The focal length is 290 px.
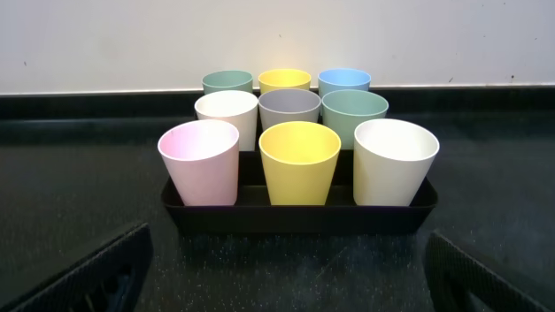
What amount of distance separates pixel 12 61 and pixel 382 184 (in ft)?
1.90

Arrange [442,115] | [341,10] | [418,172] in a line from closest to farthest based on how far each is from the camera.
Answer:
[418,172], [341,10], [442,115]

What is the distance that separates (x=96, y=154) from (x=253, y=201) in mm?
252

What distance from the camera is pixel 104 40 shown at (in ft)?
1.43

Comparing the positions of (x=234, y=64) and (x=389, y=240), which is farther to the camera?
(x=234, y=64)

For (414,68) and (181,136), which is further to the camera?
(414,68)

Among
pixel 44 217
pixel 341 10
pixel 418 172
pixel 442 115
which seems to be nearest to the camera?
pixel 418 172

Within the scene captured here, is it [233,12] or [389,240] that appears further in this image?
[233,12]

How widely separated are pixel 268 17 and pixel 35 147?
0.40m

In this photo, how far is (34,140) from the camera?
1.430 ft

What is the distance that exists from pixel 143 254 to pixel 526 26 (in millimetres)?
587

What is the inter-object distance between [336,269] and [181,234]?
5.99 inches

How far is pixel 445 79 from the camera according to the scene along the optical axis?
1.556 feet

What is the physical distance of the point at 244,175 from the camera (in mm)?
339

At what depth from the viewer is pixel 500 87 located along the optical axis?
1.556ft

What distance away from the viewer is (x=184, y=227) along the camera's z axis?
0.28 metres

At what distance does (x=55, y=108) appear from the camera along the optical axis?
0.48 m

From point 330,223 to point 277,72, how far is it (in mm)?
240

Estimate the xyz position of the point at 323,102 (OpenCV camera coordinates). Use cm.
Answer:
(5.4, -6.3, 33.9)

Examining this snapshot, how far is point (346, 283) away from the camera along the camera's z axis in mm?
239

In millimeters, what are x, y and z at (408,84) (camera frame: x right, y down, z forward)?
(218, -119, 478)

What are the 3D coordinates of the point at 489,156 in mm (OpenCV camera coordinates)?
(286, 1, 388)

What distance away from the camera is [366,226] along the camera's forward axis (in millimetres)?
275
